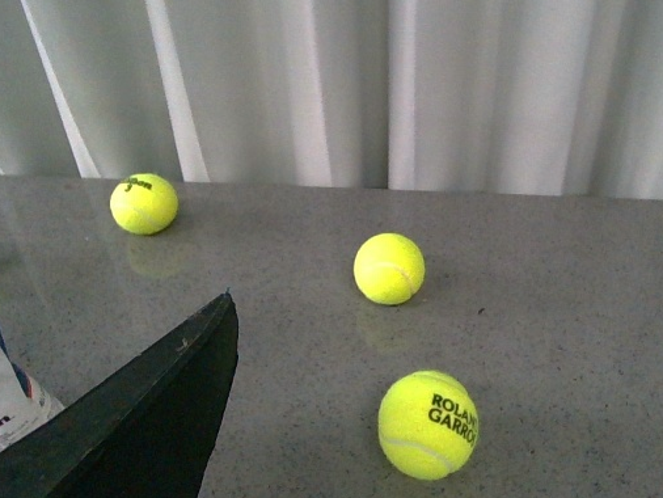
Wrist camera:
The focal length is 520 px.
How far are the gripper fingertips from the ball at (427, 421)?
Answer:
25.8 centimeters
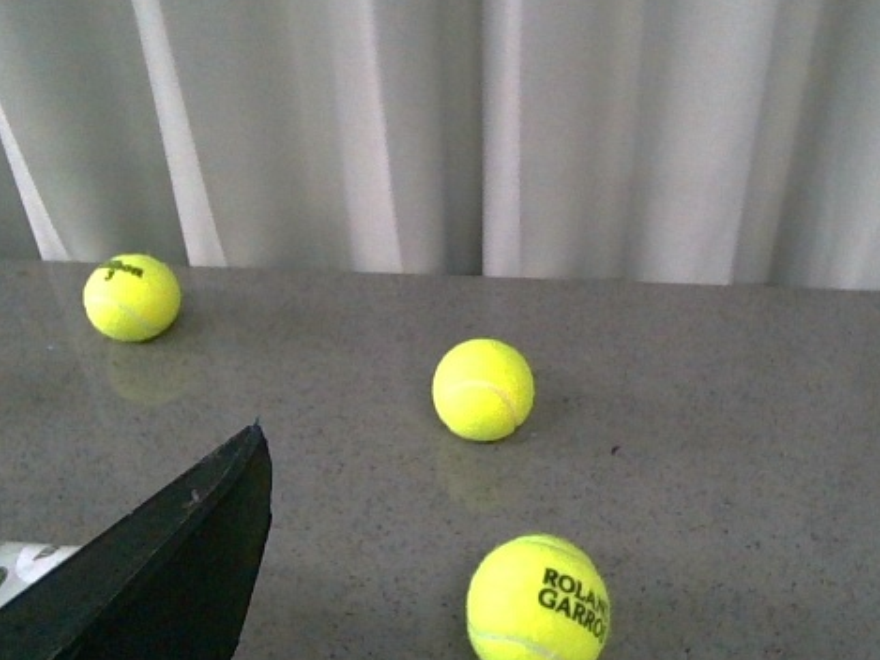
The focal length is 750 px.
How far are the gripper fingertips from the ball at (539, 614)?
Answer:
25.9 centimeters
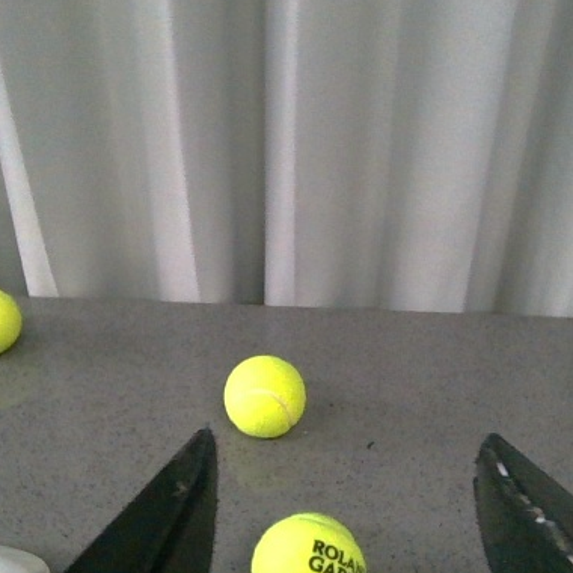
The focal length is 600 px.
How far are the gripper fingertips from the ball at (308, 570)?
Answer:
25.8 centimeters
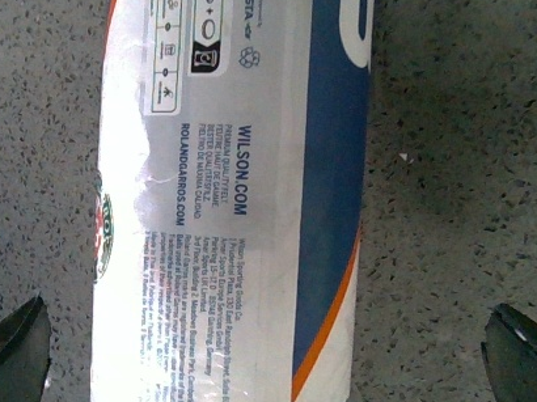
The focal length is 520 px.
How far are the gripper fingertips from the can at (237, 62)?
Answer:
5.4 centimeters
